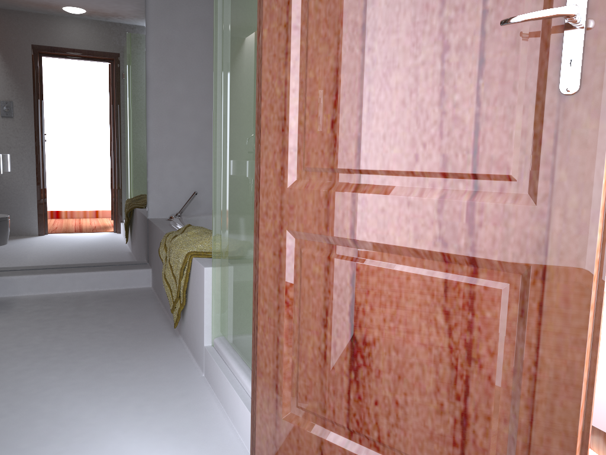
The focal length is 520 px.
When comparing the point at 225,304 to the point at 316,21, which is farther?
the point at 225,304

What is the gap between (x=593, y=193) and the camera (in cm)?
72

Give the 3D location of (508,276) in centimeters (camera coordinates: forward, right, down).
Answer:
(82, 32, 8)

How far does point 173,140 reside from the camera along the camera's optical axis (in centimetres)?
371

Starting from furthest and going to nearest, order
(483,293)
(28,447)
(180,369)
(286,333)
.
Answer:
(180,369) → (28,447) → (286,333) → (483,293)

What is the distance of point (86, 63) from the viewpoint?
3408 millimetres

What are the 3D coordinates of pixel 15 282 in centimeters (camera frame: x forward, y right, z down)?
(326, -179, 34)

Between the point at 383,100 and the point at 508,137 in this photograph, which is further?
the point at 383,100

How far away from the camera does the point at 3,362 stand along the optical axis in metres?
2.23

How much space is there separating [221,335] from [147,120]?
6.67ft

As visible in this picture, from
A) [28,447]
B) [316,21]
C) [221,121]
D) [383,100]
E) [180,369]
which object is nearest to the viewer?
[383,100]

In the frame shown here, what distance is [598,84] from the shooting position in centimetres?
71

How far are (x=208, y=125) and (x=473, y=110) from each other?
10.4ft

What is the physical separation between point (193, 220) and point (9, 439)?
2075 millimetres

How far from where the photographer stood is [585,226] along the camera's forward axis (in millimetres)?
734

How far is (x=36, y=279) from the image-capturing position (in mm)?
3306

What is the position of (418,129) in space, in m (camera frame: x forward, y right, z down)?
(0.90, 0.20, -0.17)

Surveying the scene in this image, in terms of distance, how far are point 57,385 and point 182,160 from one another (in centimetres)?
204

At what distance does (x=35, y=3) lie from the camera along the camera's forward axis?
325cm

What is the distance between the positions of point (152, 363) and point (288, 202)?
4.78ft

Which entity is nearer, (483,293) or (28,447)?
(483,293)

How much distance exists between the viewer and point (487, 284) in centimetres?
84

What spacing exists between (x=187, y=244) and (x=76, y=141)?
1.49 m
